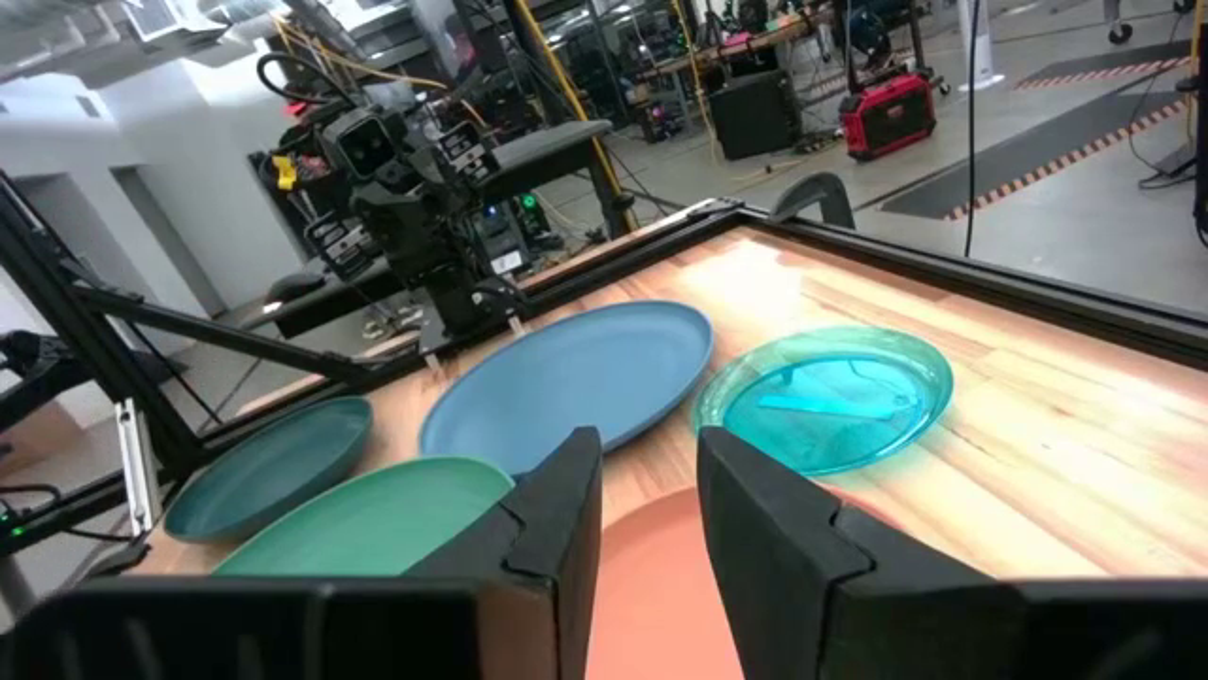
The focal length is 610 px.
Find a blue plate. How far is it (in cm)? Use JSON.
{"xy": [601, 371], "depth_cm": 53.7}
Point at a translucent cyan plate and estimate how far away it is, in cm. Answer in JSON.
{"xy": [833, 395], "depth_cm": 39.3}
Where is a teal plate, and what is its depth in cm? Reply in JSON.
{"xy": [304, 452], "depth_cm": 61.1}
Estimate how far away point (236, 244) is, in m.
5.113
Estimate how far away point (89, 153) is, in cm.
439.6
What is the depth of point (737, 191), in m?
3.841
